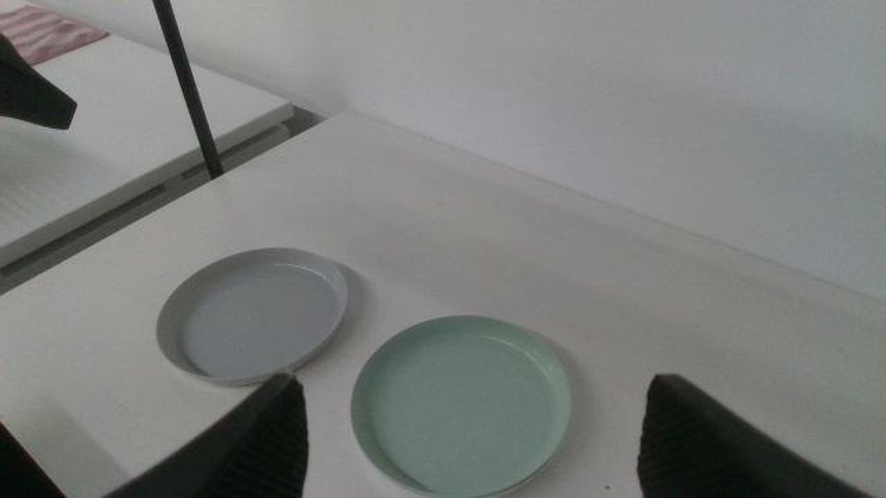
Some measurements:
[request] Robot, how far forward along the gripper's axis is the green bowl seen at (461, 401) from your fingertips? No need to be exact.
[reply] 0.36m
